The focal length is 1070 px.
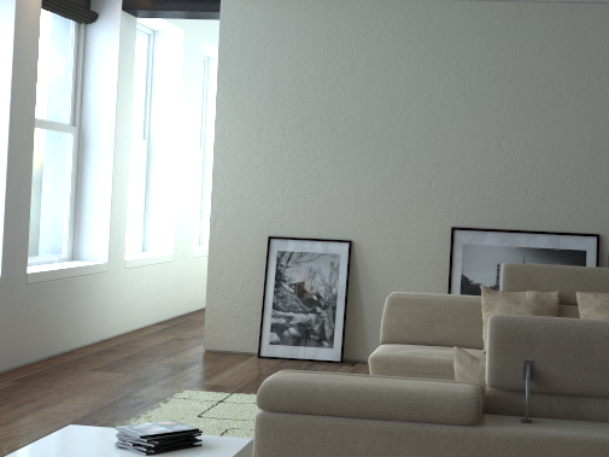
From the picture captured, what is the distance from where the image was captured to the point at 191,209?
11.8 meters

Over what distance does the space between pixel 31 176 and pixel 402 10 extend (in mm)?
3205

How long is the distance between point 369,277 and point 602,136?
2.20 metres

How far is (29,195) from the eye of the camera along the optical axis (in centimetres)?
794

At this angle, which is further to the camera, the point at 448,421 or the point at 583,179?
the point at 583,179

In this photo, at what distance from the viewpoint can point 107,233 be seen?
951 centimetres

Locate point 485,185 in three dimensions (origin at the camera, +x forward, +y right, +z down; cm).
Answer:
(858, 146, -35)

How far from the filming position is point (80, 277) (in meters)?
8.93

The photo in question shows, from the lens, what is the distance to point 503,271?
7116 millimetres

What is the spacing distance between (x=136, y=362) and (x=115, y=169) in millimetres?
1977

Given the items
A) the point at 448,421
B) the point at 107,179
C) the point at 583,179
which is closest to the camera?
the point at 448,421

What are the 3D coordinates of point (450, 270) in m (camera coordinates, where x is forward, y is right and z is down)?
(8.56, 1.17, 0.34)

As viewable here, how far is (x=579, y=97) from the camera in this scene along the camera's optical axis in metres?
8.42

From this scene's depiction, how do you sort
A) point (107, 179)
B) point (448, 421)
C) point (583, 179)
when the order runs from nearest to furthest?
point (448, 421) → point (583, 179) → point (107, 179)

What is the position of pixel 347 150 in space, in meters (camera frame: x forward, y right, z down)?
(8.80, 0.36, -0.65)

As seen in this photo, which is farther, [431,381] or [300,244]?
[300,244]

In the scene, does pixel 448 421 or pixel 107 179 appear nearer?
pixel 448 421

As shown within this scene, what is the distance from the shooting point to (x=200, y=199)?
13.2 meters

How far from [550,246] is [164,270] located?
425 centimetres

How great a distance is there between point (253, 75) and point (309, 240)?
1.46 metres

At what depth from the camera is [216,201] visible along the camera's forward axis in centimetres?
902

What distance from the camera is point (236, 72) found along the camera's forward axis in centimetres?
897

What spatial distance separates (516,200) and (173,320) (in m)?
4.21
